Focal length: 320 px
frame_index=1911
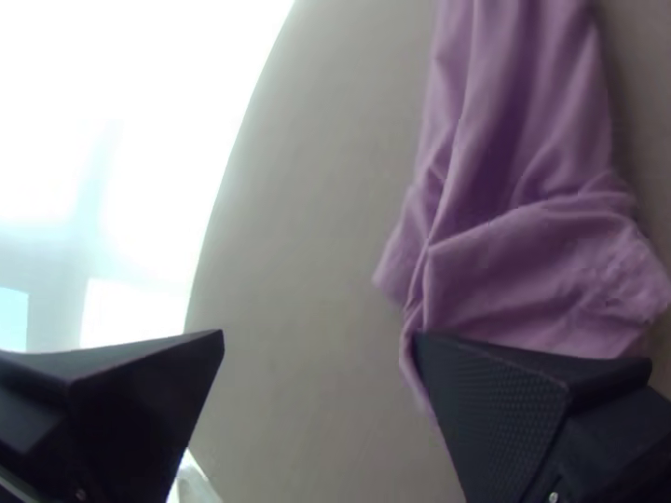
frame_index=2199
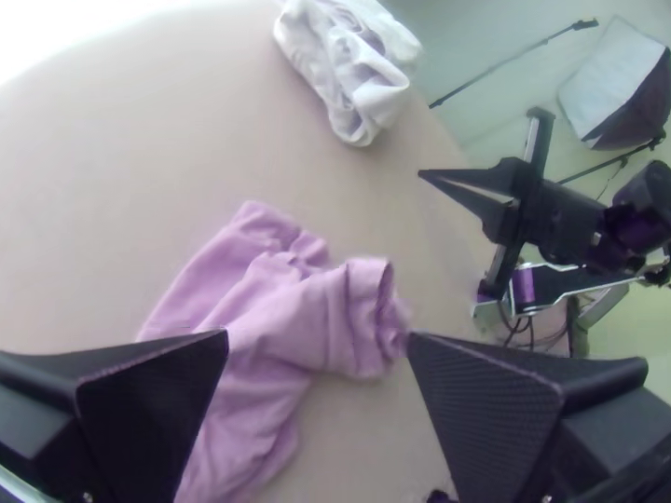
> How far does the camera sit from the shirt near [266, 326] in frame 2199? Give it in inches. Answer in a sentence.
It's roughly 8.6 inches from the lens.
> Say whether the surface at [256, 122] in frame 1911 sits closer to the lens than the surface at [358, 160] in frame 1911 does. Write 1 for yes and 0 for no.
0
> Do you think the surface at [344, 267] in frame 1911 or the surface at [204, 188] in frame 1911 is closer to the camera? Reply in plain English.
The surface at [344, 267] in frame 1911, by the look of it.
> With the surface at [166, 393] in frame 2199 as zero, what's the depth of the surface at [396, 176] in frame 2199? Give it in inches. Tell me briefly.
Roughly 15.1 inches.
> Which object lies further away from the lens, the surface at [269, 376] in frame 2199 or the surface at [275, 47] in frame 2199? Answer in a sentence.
The surface at [275, 47] in frame 2199, it's more distant.
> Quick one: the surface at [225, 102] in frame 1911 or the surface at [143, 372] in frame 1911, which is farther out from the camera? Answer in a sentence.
I'd go with the surface at [225, 102] in frame 1911.
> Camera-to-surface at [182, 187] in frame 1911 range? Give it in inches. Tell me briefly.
Depth: 19.0 inches.
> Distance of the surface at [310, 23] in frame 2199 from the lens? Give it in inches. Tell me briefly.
About 12.2 inches from the camera.
